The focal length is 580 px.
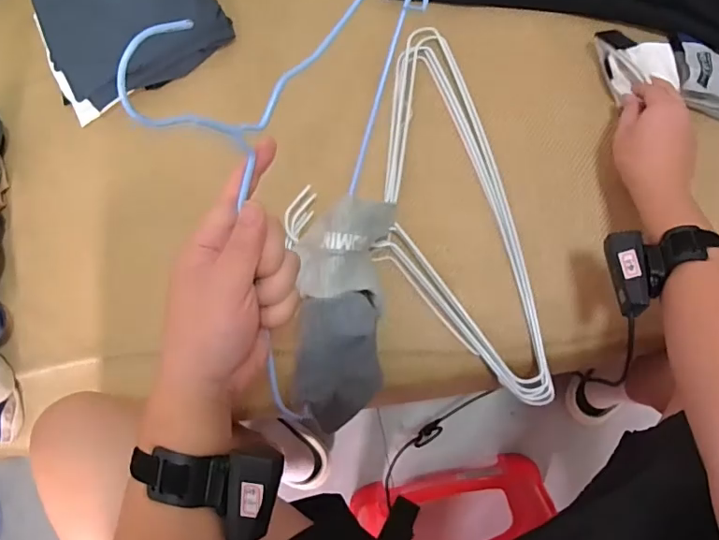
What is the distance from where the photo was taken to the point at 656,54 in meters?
0.529

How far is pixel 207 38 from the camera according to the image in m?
0.610

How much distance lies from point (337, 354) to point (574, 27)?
448 mm

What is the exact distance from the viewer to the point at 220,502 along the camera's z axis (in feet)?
1.160

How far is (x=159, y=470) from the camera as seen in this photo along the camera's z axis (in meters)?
0.341

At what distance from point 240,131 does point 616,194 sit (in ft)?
1.306

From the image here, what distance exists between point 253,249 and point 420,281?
0.245 metres

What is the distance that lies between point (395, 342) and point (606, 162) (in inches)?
11.40

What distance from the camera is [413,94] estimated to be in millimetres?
585

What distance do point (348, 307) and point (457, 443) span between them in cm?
57.1

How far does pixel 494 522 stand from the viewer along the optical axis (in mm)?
908

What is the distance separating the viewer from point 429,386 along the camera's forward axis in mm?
582

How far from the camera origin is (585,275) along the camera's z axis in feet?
1.792

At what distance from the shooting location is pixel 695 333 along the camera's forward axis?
36.6cm

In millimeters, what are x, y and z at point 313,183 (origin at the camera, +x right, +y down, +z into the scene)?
(-48, -88, 575)

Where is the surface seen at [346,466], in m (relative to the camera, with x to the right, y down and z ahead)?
(-0.027, 0.332, 0.938)

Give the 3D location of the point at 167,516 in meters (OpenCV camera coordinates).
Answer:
(-0.129, 0.154, 0.333)
